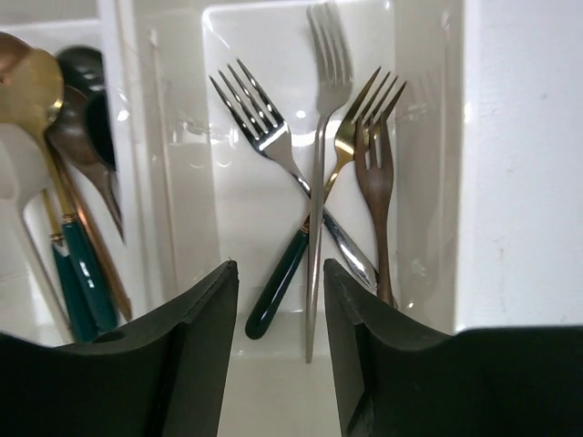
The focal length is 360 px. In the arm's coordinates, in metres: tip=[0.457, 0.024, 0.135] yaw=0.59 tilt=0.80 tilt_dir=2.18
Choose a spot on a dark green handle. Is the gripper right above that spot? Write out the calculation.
Dark green handle: pixel (279, 284)
Where the gripper would land: (289, 239)
Error right in the image ≈ -0.006 m
Error up in the image ≈ -0.029 m
Image right, in the arm's axes = (cos(yaw), sin(yaw)) = (cos(0.59), sin(0.59)) = (0.831, 0.556)
Image up, in the arm's axes = (-sin(yaw), cos(yaw)) = (-0.556, 0.831)
Move = error right * image right + error up * image up = -0.006 * (0.831, 0.556) + (-0.029) * (-0.556, 0.831) = (0.011, -0.027) m
New position = tip + move = (0.457, 0.024) + (0.011, -0.027) = (0.468, -0.003) m
Length of the move = sqrt(0.011^2 + (-0.027)^2) = 0.029 m
Lined up (within 0.02 m)? 0.029 >= 0.02, so no
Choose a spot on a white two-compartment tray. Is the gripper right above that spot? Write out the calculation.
White two-compartment tray: pixel (433, 137)
Where the gripper would land: (289, 239)
Error right in the image ≈ 0.073 m
Error up in the image ≈ 0.057 m
Image right, in the arm's axes = (cos(yaw), sin(yaw)) = (cos(0.59), sin(0.59)) = (0.831, 0.556)
Image up, in the arm's axes = (-sin(yaw), cos(yaw)) = (-0.556, 0.831)
Move = error right * image right + error up * image up = 0.073 * (0.831, 0.556) + 0.057 * (-0.556, 0.831) = (0.029, 0.088) m
New position = tip + move = (0.457, 0.024) + (0.029, 0.088) = (0.486, 0.112) m
Length of the move = sqrt(0.029^2 + 0.088^2) = 0.093 m
Lined up (within 0.02 m)? 0.093 >= 0.02, so no
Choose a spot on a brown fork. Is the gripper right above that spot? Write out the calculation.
Brown fork: pixel (375, 174)
Where the gripper would land: (289, 239)
Error right in the image ≈ 0.057 m
Error up in the image ≈ 0.041 m
Image right, in the arm's axes = (cos(yaw), sin(yaw)) = (cos(0.59), sin(0.59)) = (0.831, 0.556)
Image up, in the arm's axes = (-sin(yaw), cos(yaw)) = (-0.556, 0.831)
Move = error right * image right + error up * image up = 0.057 * (0.831, 0.556) + 0.041 * (-0.556, 0.831) = (0.025, 0.066) m
New position = tip + move = (0.457, 0.024) + (0.025, 0.066) = (0.482, 0.090) m
Length of the move = sqrt(0.025^2 + 0.066^2) = 0.071 m
Lined up (within 0.02 m)? 0.071 >= 0.02, so no
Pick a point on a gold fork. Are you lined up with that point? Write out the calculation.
Gold fork: pixel (351, 137)
Where the gripper would land: (289, 239)
Error right in the image ≈ 0.041 m
Error up in the image ≈ 0.065 m
Image right, in the arm's axes = (cos(yaw), sin(yaw)) = (cos(0.59), sin(0.59)) = (0.831, 0.556)
Image up, in the arm's axes = (-sin(yaw), cos(yaw)) = (-0.556, 0.831)
Move = error right * image right + error up * image up = 0.041 * (0.831, 0.556) + 0.065 * (-0.556, 0.831) = (-0.002, 0.077) m
New position = tip + move = (0.457, 0.024) + (-0.002, 0.077) = (0.455, 0.101) m
Length of the move = sqrt((-0.002)^2 + 0.077^2) = 0.077 m
Lined up (within 0.02 m)? 0.077 >= 0.02, so no
